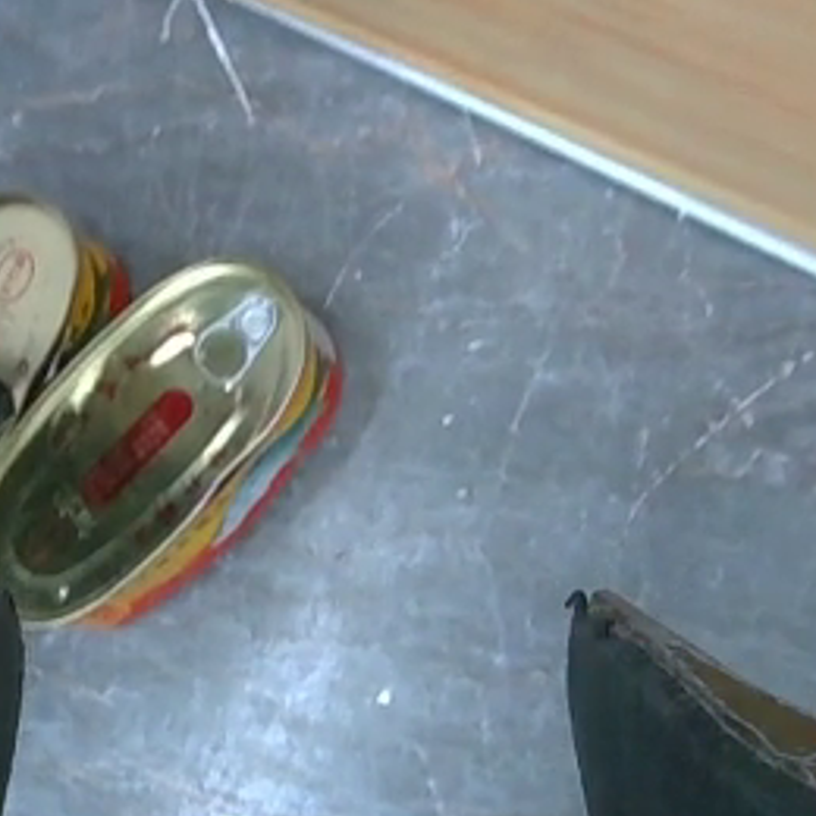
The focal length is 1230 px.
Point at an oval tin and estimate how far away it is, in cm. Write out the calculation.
Location: (174, 428)
Edge pixels: (69, 370), (233, 535)
Apparent size = √((233 − 69)² + (535 − 370)²) = 233 px
True size ≈ 7.9 cm
Distance = focal length × true size / apparent size = 1230 × 7.9 / 233 = 41.7 cm
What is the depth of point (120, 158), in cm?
47.5
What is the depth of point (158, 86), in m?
0.475
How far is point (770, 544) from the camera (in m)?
0.384
